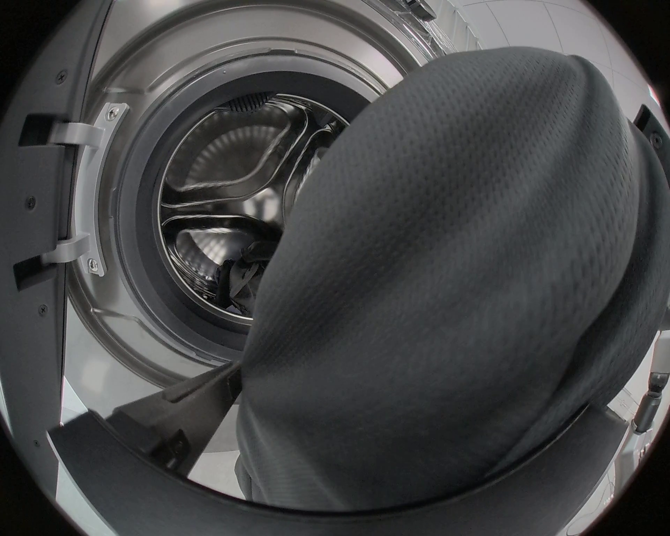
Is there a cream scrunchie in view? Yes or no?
No
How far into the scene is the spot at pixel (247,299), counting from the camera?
27cm
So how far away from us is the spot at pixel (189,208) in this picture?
31cm
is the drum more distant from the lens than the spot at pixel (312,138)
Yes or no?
No
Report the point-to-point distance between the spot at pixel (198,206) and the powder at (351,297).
No powder in this image
